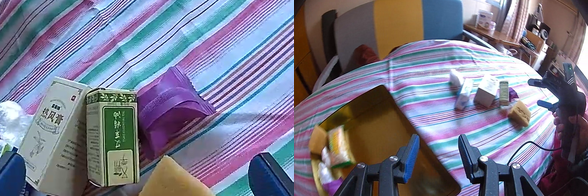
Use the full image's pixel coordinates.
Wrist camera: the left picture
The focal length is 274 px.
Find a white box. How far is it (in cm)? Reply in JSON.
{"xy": [54, 138], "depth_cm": 20.9}
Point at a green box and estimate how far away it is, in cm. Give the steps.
Pixel: (114, 138)
Edges: (110, 90), (113, 185)
Size in the image = √((113 - 110)² + (185 - 90)²) = 95 px
Physical size ≈ 7.0 cm
Depth = focal length × physical size / size in the image = 274 × 7.0 / 95 = 20.2 cm
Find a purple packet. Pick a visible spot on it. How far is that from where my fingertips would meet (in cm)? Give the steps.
Where the fingertips would meet: pixel (138, 148), depth ≈ 12.9 cm
Purple packet: pixel (169, 109), depth ≈ 18.8 cm
Forward = object depth - fingertip depth = 18.8 - 12.9 = 5.9 cm
Right of the fingertips ≈ 2.2 cm
Down from the fingertips ≈ -1.1 cm
Distance = √(forward² + right² + down²) = √(5.9² + 2.2² + (-1.1)²) = 6.4 cm
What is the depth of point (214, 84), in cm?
21.4
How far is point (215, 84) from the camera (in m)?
0.214
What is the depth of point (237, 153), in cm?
17.7
